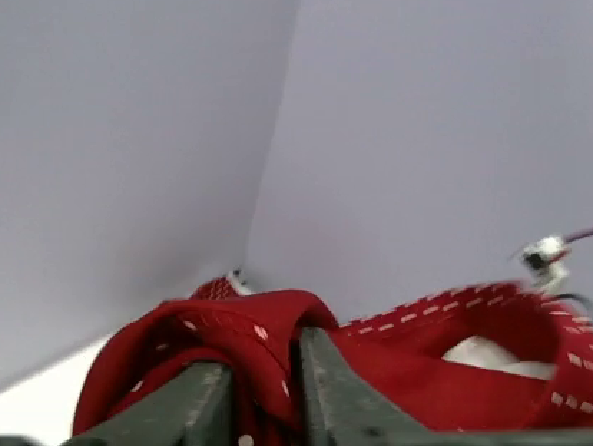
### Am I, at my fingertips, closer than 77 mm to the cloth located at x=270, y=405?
Yes.

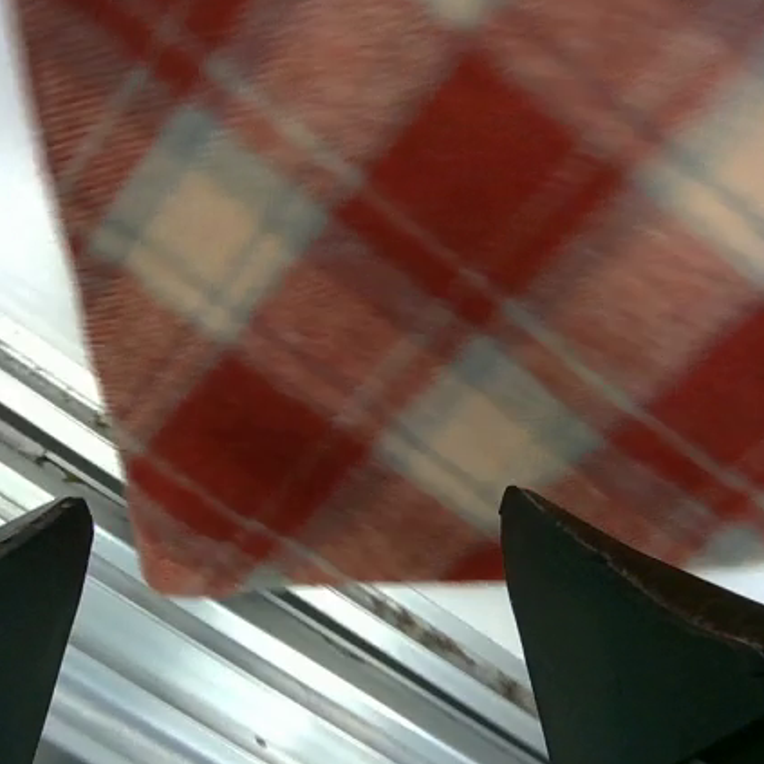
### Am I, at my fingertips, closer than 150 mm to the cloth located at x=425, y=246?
Yes.

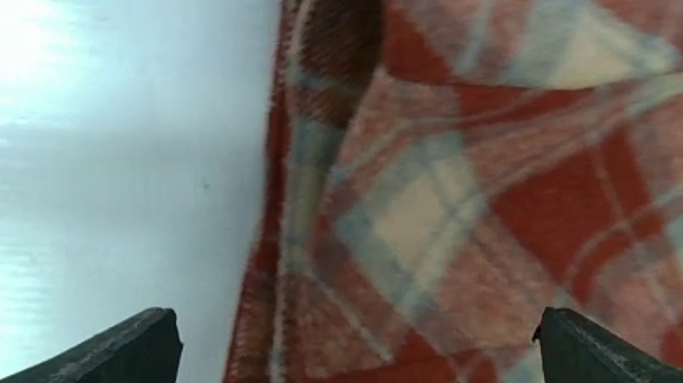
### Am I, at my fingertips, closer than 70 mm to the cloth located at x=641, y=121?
No.

